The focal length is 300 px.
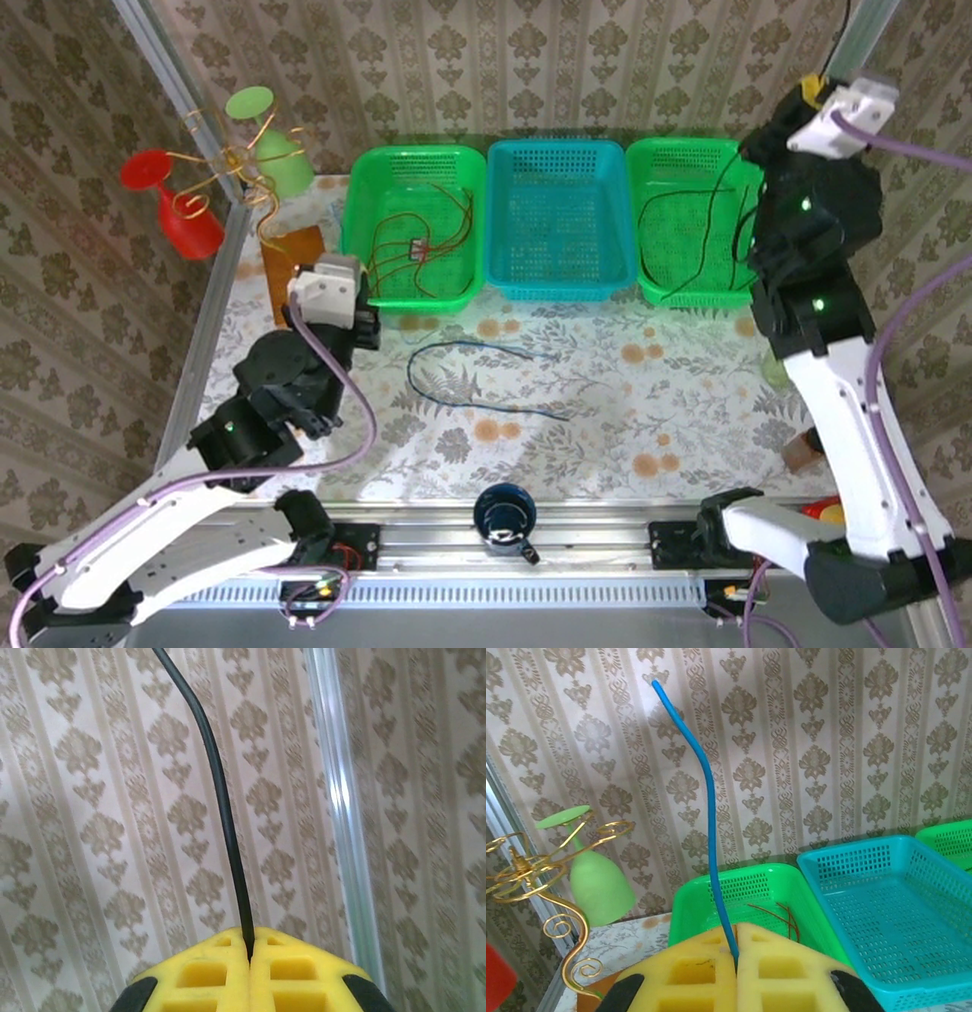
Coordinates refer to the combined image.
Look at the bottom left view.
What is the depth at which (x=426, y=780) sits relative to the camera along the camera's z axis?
15.31 inches

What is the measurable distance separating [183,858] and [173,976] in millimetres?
464

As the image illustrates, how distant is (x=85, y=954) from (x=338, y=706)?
613mm

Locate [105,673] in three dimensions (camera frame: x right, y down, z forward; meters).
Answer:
(-0.217, -0.244, 0.457)

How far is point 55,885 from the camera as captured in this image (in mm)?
474

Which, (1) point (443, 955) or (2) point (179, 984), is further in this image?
(1) point (443, 955)

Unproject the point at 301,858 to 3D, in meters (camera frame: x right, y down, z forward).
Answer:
(0.109, 0.055, 0.573)

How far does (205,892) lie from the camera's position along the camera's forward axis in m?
0.535

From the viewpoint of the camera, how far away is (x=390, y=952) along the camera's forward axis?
55.8cm

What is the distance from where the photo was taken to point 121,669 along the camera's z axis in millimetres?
462

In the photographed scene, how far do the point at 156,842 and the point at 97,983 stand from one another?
0.876ft

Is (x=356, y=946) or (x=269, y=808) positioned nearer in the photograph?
(x=269, y=808)

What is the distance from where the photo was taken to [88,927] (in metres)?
0.493

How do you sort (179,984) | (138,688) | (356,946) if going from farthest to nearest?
(356,946) → (138,688) → (179,984)

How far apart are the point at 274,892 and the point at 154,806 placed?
0.271m

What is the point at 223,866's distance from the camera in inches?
21.17

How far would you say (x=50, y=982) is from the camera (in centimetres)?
48.8

